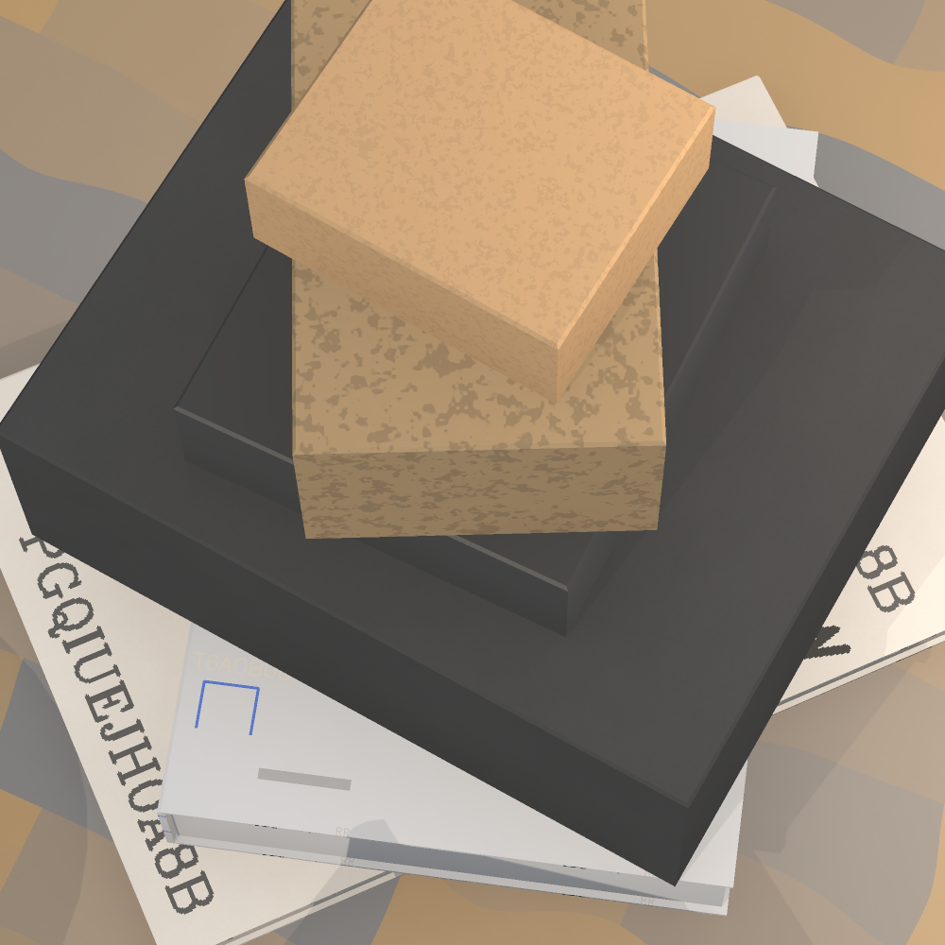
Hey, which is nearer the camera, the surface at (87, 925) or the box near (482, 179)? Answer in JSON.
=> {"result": "box near (482, 179)"}
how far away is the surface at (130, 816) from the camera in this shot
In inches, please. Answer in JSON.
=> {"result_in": 34.3}
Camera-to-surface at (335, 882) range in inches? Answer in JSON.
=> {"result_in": 34.0}
